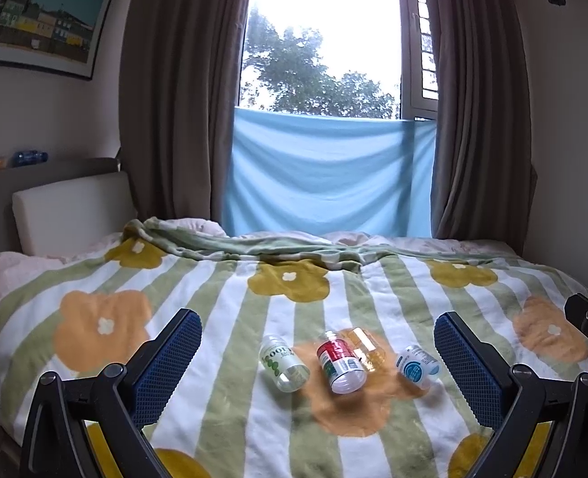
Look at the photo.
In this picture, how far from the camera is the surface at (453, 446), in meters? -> The camera is 0.272 m from the surface at (453, 446).
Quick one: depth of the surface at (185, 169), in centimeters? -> About 113.1 cm from the camera.
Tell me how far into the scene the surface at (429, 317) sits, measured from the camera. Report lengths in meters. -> Close to 0.626 m.
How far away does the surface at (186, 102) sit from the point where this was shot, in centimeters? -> Roughly 103.8 cm from the viewpoint.
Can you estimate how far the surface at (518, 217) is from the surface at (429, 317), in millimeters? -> About 1011 mm.
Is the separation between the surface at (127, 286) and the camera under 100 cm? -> Yes
